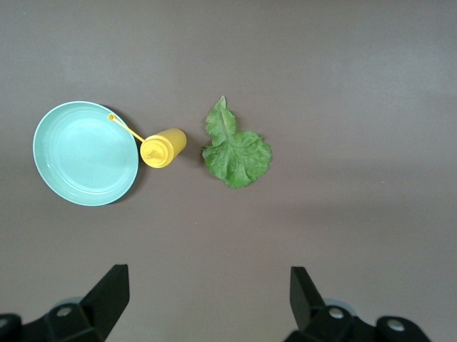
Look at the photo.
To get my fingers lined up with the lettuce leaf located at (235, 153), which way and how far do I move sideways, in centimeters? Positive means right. +2.5
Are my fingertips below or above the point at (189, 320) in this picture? above
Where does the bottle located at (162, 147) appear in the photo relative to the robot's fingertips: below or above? above
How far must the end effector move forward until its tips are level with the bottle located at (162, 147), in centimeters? 22.9
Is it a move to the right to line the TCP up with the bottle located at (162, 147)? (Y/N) N
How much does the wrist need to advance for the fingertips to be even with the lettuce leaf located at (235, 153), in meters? 0.366
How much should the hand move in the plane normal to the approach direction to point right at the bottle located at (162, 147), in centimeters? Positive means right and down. (-8.1, -6.8)
